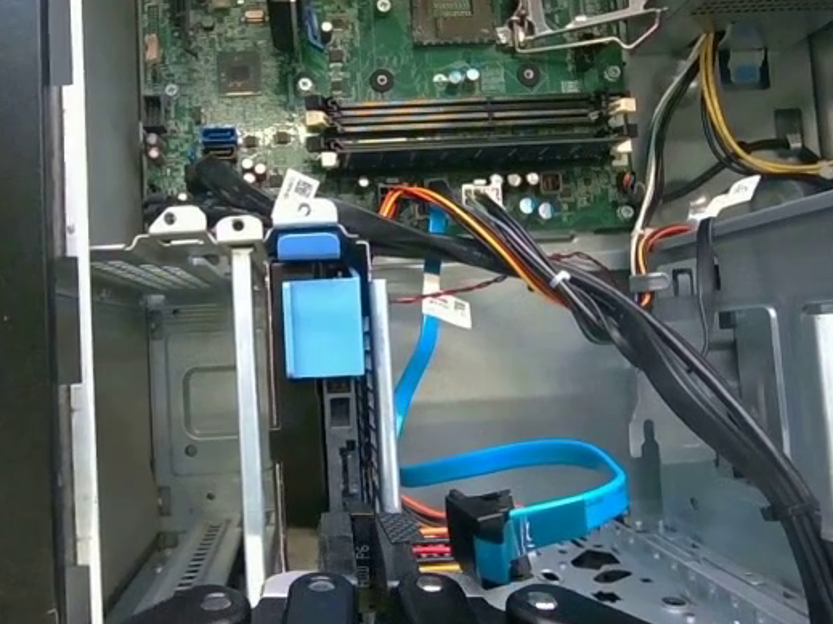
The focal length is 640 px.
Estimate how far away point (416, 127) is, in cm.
30.7
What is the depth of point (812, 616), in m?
0.189
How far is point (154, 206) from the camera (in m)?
0.283
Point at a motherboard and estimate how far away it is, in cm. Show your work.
Location: (333, 42)
Edge pixels: (145, 69), (623, 69)
Span in the image = 623 - 145 = 478 px
Actual span ≈ 24.1 cm
Depth = focal length * actual span / span in the image = 640 * 24.1 / 478 = 32.3 cm
